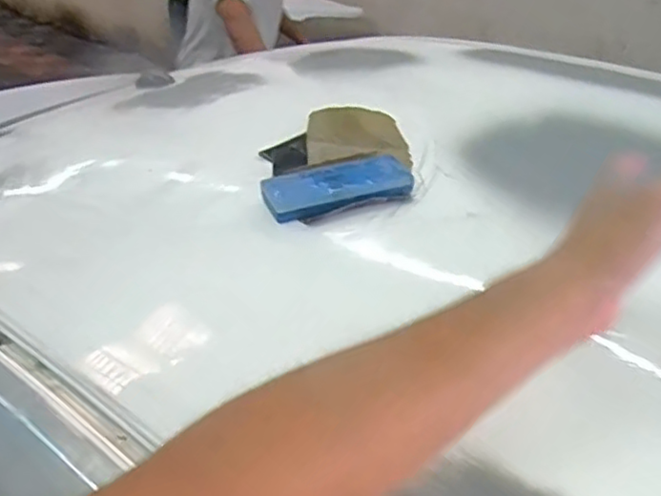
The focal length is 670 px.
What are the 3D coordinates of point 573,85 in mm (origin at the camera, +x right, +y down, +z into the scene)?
(316, -211, 856)

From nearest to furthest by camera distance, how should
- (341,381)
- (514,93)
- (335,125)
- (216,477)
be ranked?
(216,477), (341,381), (335,125), (514,93)

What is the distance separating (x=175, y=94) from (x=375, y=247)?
0.517 meters

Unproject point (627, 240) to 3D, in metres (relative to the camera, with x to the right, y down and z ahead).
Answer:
(0.162, -0.004, 0.360)

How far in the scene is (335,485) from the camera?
0.304 meters

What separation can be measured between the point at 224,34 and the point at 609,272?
188.8 cm

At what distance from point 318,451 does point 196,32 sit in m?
2.039

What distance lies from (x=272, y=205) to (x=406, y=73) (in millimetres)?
431

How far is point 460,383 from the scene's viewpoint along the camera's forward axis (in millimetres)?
334

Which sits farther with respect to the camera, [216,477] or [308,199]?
[308,199]

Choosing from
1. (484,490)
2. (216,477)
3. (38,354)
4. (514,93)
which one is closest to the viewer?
(216,477)

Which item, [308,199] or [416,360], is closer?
[416,360]

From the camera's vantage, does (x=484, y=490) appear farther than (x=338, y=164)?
No

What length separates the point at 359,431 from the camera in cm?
30.4

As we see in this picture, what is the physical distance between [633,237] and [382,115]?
465mm

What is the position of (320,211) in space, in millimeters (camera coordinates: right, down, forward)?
(-10, -35, 628)

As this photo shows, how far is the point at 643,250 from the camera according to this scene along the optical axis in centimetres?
36.8

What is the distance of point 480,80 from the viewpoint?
0.912 meters

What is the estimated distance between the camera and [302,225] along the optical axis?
622 millimetres

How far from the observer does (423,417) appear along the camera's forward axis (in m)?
0.324

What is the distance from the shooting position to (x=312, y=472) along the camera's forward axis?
0.968 ft

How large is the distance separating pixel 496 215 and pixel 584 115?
0.238m

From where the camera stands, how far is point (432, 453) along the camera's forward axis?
341mm
